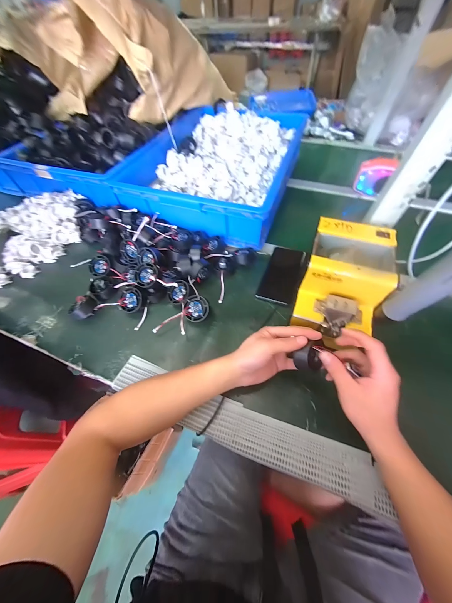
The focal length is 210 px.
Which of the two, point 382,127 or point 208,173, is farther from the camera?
point 382,127

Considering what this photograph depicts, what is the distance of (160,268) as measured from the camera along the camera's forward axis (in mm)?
470

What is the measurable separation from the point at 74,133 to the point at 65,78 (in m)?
0.361

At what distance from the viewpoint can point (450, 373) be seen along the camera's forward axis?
0.384 metres

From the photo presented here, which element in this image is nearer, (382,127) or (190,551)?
(190,551)

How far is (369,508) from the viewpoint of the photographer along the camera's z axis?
277mm

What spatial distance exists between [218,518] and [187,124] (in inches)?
45.09

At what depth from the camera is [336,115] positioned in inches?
37.99

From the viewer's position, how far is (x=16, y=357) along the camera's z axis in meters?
0.518

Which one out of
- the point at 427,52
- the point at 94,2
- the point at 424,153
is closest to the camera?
the point at 424,153

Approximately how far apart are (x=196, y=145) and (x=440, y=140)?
0.679 metres

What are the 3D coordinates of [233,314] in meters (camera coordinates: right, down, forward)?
(0.016, 0.027, 0.444)

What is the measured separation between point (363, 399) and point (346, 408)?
0.084 ft

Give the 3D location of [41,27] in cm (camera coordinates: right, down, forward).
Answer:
(-54.7, -81.0, 62.0)

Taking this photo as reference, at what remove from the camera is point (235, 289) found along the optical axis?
1.567 feet

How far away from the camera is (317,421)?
1.083ft

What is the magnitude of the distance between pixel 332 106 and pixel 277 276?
1059mm

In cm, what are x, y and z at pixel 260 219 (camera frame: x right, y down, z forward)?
(7.6, -18.1, 46.2)

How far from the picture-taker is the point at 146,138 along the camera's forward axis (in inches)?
25.45

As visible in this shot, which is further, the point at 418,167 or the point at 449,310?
the point at 449,310

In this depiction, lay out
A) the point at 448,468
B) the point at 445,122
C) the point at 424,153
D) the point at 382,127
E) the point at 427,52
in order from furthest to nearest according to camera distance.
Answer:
the point at 382,127 → the point at 427,52 → the point at 448,468 → the point at 424,153 → the point at 445,122

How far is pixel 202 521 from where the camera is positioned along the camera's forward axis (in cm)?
37.4

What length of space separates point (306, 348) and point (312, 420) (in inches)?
5.10
